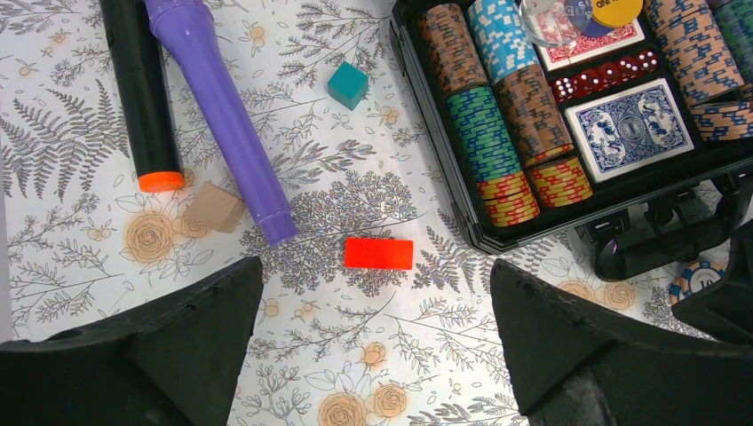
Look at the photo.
If the hand keeps moving straight where it points, how far until the fingertips are level with the teal cube at (x=349, y=82) (m)? -> 0.204 metres
Can you tell how far the red block at (x=372, y=253) is from the camera (m)? -> 0.308 metres
does the blue card deck at (x=629, y=126) fall within 0.11 metres of gripper tips
(yes/no) -> No
Is the purple cylinder at (x=181, y=21) on the left or right of the gripper as seen in the photo? -> Left
